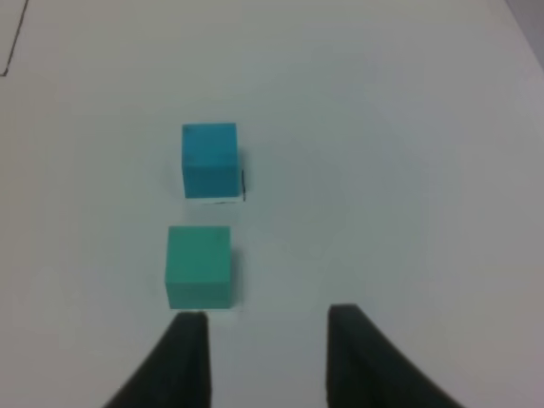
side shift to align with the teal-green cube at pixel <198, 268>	1.0 inches left
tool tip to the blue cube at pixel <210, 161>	11.6 inches
